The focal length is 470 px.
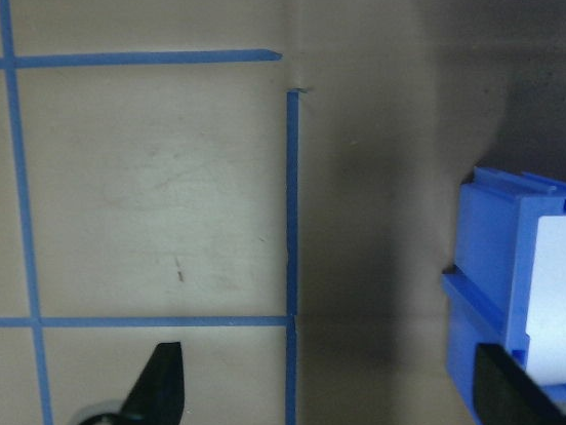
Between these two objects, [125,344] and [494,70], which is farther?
[125,344]

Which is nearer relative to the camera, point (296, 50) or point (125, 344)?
point (296, 50)

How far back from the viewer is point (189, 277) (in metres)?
0.435

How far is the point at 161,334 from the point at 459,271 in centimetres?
27.9

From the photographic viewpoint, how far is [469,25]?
15.01 inches

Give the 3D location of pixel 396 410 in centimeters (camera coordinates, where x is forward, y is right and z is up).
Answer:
(45.8, 10.8, -18.8)

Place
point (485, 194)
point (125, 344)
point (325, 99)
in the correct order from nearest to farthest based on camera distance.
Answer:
point (485, 194)
point (325, 99)
point (125, 344)

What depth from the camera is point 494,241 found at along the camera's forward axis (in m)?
0.336

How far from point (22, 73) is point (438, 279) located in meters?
0.405

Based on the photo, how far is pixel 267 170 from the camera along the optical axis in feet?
1.352

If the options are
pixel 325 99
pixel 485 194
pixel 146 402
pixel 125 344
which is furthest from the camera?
pixel 125 344

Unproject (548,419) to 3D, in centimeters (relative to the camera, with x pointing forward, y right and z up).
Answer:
(10.5, 5.8, -4.5)

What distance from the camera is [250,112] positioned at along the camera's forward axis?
402mm

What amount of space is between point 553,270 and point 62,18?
0.466 m

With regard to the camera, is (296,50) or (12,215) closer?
(296,50)

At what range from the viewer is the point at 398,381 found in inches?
17.78

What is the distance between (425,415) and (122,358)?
0.294 m

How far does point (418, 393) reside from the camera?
45.4cm

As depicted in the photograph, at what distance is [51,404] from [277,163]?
0.326 m

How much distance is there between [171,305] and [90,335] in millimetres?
85

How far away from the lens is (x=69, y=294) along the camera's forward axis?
0.443 m

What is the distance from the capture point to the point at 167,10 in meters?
0.387

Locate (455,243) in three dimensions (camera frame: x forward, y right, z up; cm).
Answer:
(42.1, 15.3, -2.8)
